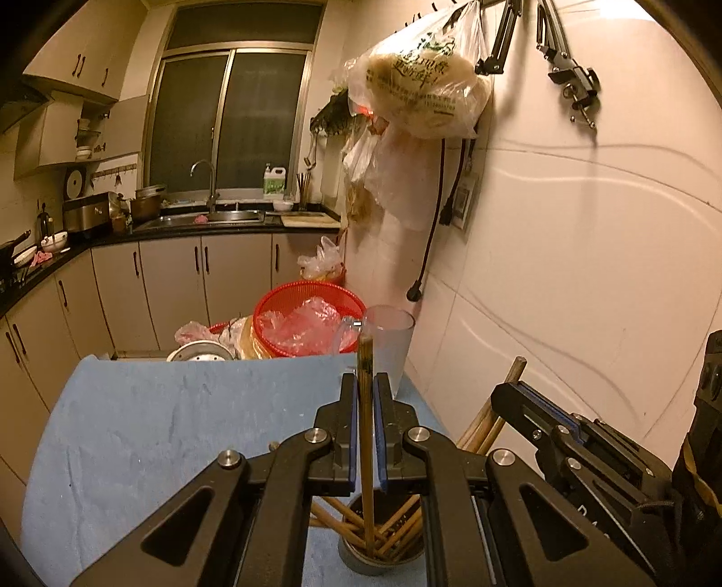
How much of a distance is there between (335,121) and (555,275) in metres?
1.37

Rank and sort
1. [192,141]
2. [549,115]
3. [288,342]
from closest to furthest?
[549,115], [288,342], [192,141]

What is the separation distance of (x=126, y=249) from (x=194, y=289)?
461 millimetres

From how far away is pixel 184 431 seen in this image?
319 millimetres

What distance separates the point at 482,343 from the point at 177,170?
2017mm

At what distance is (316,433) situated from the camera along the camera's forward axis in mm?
79

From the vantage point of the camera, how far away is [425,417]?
42.9 cm

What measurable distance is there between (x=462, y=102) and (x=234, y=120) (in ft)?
5.71

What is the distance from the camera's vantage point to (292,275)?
4.593 feet

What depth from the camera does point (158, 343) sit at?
1.31m

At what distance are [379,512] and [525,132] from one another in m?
0.55

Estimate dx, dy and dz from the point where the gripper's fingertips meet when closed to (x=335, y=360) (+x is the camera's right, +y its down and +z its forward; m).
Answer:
(-0.047, 0.064, 0.407)

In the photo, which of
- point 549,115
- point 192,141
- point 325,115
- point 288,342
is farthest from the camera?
point 192,141

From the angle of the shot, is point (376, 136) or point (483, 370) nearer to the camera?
point (483, 370)

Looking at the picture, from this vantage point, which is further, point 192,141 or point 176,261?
point 192,141

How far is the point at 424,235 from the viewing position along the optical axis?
64.4cm

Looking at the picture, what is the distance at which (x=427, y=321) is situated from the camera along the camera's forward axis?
2.135 feet

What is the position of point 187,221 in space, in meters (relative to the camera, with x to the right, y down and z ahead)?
(-0.943, -0.484, 1.247)

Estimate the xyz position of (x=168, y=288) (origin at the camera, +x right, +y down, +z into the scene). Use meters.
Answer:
(-1.007, -0.113, 1.199)

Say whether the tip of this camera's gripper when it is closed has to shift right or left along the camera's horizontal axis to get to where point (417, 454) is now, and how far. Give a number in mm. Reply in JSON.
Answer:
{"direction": "right", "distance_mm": 17}

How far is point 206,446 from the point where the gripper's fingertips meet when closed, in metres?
0.32

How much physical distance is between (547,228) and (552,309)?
0.388 feet

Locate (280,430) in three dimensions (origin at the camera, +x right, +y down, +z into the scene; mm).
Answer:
(-117, 176, 366)

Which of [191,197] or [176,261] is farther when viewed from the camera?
[191,197]

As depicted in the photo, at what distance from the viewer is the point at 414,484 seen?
6.5 cm

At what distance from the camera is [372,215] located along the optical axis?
0.95m

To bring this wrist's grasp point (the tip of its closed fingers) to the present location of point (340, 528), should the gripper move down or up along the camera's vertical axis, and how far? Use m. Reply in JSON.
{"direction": "down", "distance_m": 0.119}
